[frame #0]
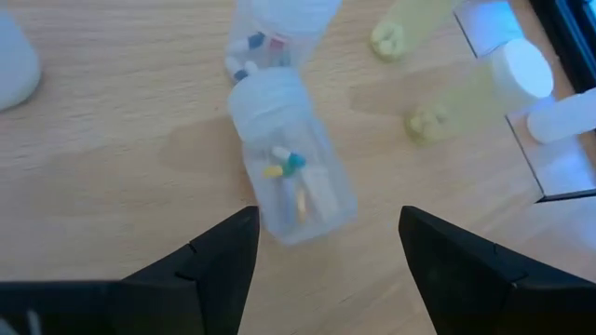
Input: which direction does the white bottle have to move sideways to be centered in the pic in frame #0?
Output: left
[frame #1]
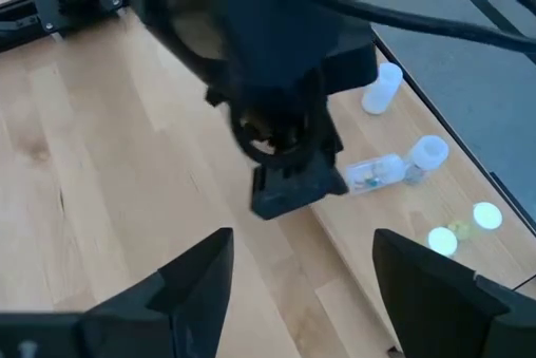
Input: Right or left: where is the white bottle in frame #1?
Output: right
